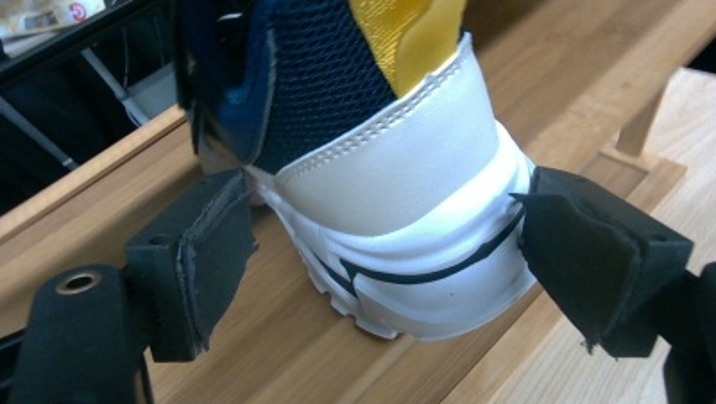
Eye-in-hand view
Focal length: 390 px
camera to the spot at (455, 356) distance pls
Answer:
approx. 29.5 cm
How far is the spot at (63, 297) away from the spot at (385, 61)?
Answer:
approx. 7.6 cm
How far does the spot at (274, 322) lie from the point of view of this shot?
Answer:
approx. 14.0 cm
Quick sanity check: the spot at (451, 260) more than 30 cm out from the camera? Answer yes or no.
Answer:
no
